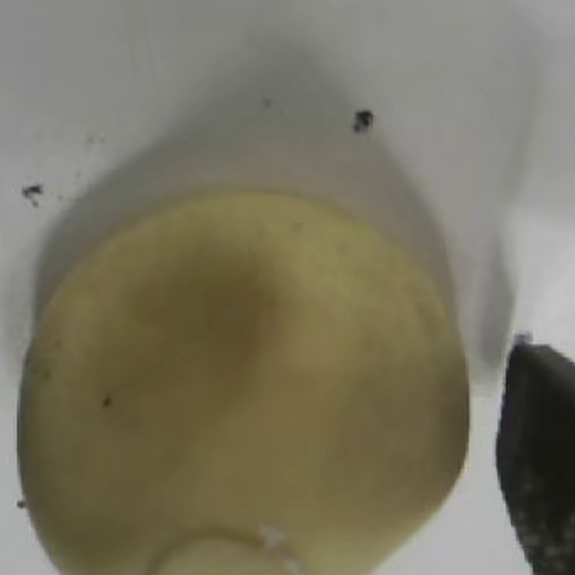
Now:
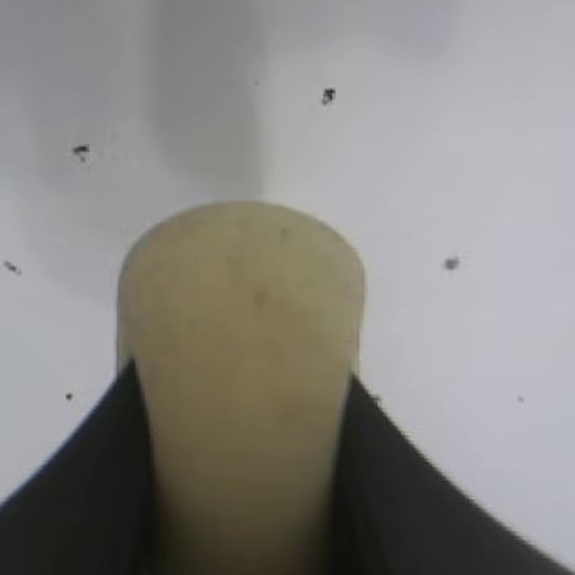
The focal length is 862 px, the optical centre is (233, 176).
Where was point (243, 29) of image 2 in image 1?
[248, 35]
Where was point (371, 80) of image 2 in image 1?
[417, 101]
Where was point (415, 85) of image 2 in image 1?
[475, 108]
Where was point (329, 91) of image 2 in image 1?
[361, 116]
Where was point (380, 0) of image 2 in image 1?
out of view
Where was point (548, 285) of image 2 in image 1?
out of view
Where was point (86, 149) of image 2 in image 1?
[41, 191]
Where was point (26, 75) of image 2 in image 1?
out of view
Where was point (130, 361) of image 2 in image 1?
on the gripper
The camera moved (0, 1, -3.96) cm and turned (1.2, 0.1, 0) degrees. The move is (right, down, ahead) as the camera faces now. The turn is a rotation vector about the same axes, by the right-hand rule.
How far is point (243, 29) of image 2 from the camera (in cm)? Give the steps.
Match in image 1: (248, 35)
Lens distortion: small
With the camera's turn undone = (248, 35) rotated by (-1.2, -0.1, 0) degrees = (246, 53)
Parallax in y = 53 - 29 = 24 px
Pixels from centre = 53 - 176 = -123 px
Depth = (focal length × move down - pixels from centre × move ahead) / parallax = (862 × 1 - (-123) × (-3.96)) / 24 = (862 - 487.08) / 24 = 374.92 / 24 = 15.6 cm
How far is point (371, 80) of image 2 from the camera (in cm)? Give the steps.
Match in image 1: (417, 101)
Lens distortion: small
With the camera's turn undone = (417, 101) rotated by (-1.2, -0.1, 0) degrees = (415, 119)
Parallax in x = 415 - 371 = 44 px
Pixels from centre = 415 - 233 = 182 px
Depth = (focal length × move right - pixels from centre × move ahead) / parallax = (862 × 0 - 182 × (-3.96)) / 44 = (0 - (-720.72)) / 44 = 720.72 / 44 = 16.4 cm
